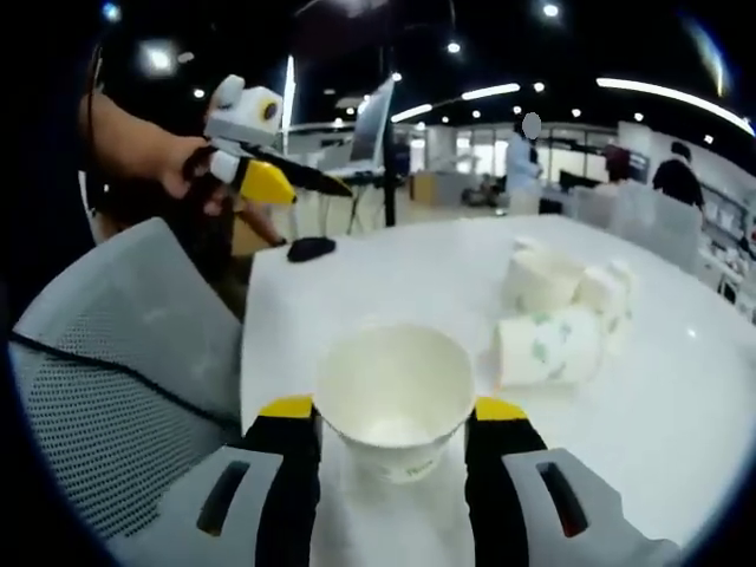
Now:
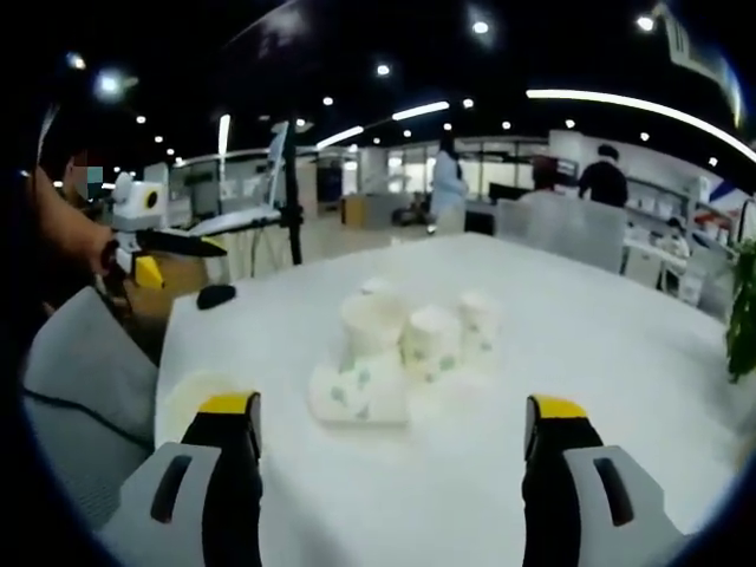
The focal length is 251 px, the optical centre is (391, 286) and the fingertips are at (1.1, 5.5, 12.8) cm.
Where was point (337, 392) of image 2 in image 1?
[537, 346]
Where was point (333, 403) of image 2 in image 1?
[531, 360]
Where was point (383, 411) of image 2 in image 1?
[573, 370]
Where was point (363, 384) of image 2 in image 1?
[566, 337]
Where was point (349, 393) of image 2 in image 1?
[550, 348]
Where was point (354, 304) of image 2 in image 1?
[522, 255]
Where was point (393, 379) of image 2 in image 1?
[591, 332]
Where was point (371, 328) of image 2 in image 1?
[554, 280]
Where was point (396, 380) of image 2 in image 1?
[593, 334]
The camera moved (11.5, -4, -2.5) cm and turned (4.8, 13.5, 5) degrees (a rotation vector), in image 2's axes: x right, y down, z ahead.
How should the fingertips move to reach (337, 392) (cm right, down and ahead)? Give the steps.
Same point in image 1: (537, 346)
Lens distortion: too large to triangulate
Estimated depth ~ 19.5 cm
Right of the camera ~ -4.6 cm
Down from the camera ~ 8.9 cm
Offset = (right, down, depth) - fingertips = (-4.6, 8.9, 19.5) - (1.1, 5.5, 12.8) = (-5.7, 3.4, 6.7) cm
Is that point where the fingertips would close? no
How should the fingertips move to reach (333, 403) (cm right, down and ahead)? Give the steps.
Same point in image 1: (531, 360)
Lens distortion: too large to triangulate
Estimated depth ~ 19.3 cm
Right of the camera ~ -4.9 cm
Down from the camera ~ 9.9 cm
Offset = (right, down, depth) - fingertips = (-4.9, 9.9, 19.3) - (1.1, 5.5, 12.8) = (-6.0, 4.4, 6.5) cm
Is that point where the fingertips would close? no
